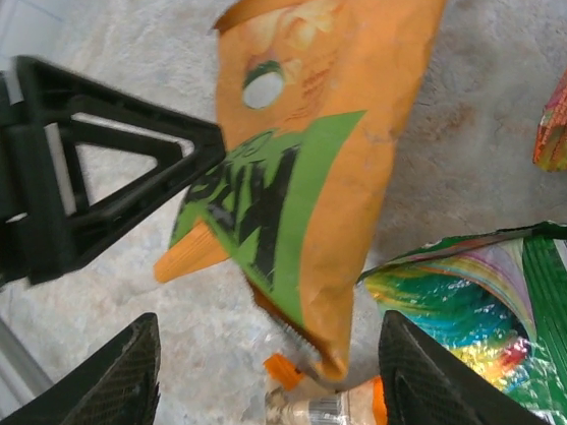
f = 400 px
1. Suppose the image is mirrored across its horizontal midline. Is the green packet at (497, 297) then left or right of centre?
right
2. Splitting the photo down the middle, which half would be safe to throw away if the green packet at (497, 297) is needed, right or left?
left
